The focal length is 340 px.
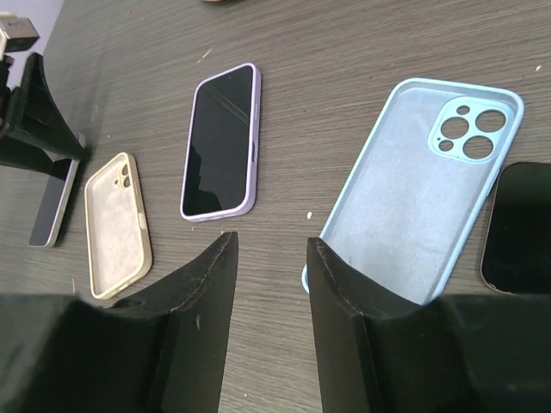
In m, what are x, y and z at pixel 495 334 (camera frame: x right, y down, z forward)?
(0.021, 0.012, 0.032)

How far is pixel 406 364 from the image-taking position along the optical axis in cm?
4.6

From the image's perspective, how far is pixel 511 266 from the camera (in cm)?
17.8

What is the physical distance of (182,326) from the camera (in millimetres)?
66

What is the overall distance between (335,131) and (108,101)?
336mm

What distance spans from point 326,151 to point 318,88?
63 mm

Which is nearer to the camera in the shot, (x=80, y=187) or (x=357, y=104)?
(x=357, y=104)

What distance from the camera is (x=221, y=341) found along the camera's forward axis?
0.111 meters

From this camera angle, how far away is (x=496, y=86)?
0.217 meters

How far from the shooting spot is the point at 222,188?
287 millimetres

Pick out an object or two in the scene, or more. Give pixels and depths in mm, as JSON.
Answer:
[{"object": "empty cream case", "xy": [114, 226], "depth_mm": 358}, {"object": "empty light blue case", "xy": [414, 198], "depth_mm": 216}, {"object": "black phone", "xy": [521, 228], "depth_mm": 181}, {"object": "purple case", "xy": [219, 142], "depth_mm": 306}]

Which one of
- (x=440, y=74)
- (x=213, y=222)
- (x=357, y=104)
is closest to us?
(x=440, y=74)

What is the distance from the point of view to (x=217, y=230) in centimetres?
29.0

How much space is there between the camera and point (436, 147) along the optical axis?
0.722ft

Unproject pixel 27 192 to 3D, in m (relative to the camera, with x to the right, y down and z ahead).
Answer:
(-0.358, -0.020, 0.479)

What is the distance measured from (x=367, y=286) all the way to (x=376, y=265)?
0.133m

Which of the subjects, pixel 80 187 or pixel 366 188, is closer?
pixel 366 188

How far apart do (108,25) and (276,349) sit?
1.791 ft
